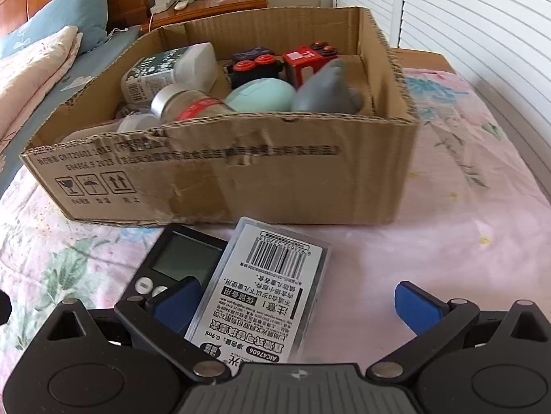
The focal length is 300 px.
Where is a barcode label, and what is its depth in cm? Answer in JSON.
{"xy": [265, 290], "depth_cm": 14.4}
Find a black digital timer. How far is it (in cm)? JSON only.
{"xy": [180, 262], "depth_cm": 16.1}
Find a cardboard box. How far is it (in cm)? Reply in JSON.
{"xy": [228, 173], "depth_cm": 14.4}
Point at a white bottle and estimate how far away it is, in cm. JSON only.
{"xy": [168, 67], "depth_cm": 22.5}
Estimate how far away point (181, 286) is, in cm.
11.3
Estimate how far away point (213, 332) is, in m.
0.128
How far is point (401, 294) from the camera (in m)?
0.126
